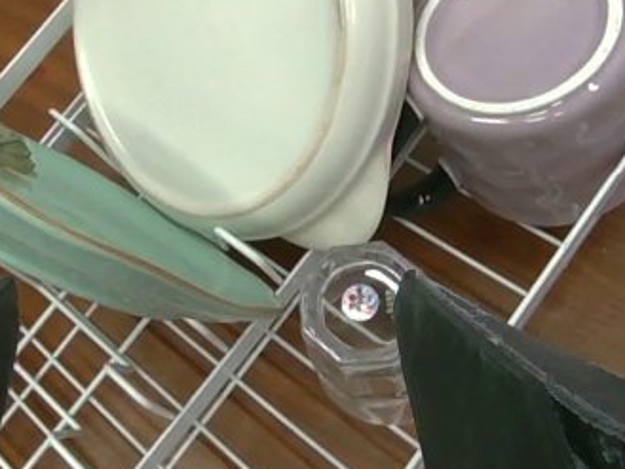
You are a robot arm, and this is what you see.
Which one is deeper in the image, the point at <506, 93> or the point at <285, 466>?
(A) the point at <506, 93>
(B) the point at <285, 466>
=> B
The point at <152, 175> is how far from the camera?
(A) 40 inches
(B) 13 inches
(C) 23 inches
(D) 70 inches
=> B
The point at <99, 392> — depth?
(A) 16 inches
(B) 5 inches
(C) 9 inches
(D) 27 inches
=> A
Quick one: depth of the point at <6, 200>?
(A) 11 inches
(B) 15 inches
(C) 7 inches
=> C
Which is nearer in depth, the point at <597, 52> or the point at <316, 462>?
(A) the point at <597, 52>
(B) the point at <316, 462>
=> A
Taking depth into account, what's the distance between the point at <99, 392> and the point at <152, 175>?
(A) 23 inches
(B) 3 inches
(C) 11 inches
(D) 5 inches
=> D
